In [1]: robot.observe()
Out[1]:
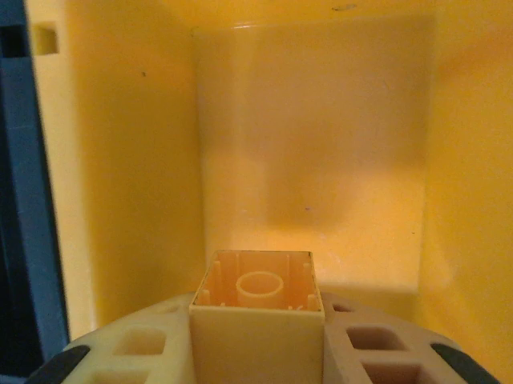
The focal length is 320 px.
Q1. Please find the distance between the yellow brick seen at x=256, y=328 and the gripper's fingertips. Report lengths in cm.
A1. 2.4 centimeters

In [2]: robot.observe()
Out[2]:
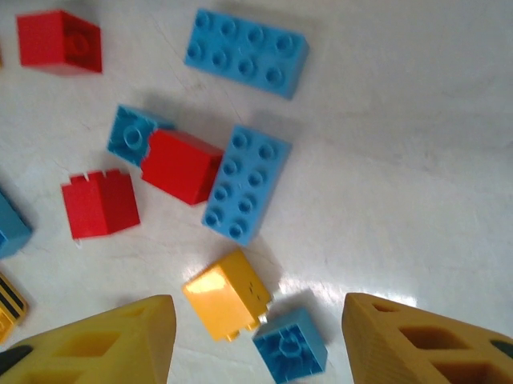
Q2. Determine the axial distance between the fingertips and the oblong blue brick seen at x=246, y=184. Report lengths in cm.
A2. 9.3 centimeters

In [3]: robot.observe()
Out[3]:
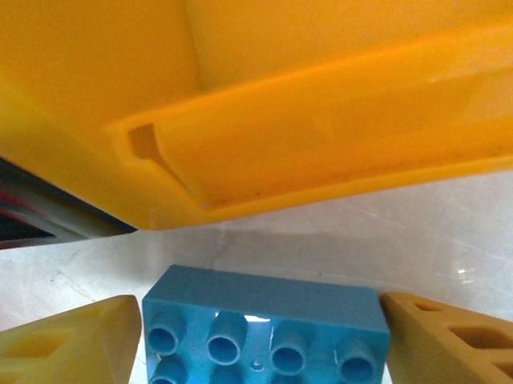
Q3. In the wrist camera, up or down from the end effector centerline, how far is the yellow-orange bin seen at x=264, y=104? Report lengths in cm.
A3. up by 6.5 centimeters

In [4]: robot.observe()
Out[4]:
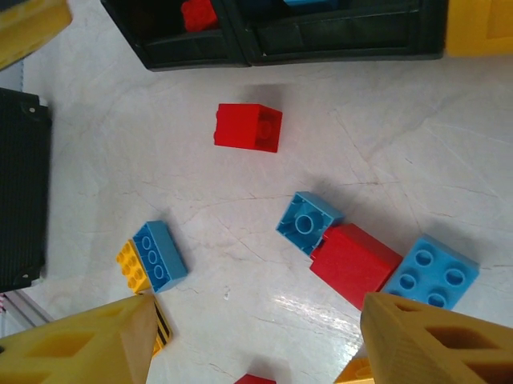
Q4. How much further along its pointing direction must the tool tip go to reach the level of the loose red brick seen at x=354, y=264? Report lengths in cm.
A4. 7.4 centimeters

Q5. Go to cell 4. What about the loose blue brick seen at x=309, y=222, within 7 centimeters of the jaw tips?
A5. no

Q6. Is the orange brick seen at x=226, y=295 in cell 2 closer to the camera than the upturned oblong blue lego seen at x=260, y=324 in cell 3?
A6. no

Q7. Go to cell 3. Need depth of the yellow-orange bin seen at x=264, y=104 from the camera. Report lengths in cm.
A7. 3.9 centimeters

